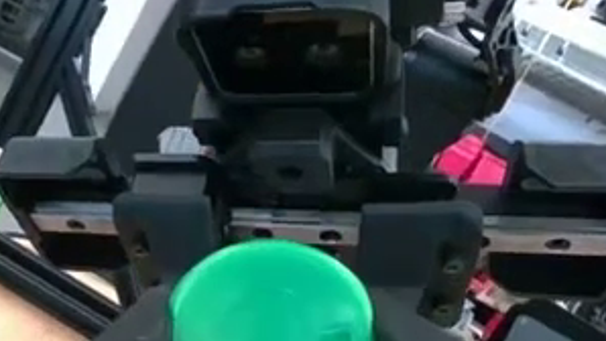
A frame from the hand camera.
- which is nearer, the spot at pixel (277, 252) or the spot at pixel (482, 147)
- The spot at pixel (277, 252).
- Need depth of the spot at pixel (287, 33) from the camera. Round it.
- 15 cm.
- which of the spot at pixel (332, 329) and the spot at pixel (578, 1) does the camera see from farther away
- The spot at pixel (578, 1).
- How far from the camera would you say the spot at pixel (135, 254) is? Round it.
- 17 cm.
- How far apart are the spot at pixel (482, 147) and the spot at pixel (198, 293) in real space, point to point? Round it.
- 205 cm.
- what's the real distance the spot at pixel (287, 33) to the spot at pixel (135, 254)
Round it.
- 7 cm.
- What's the depth to the spot at pixel (198, 293)? Round it.
- 9 cm.
- How far off is the spot at pixel (332, 329) from the spot at pixel (578, 1)? Round it.
- 420 cm.
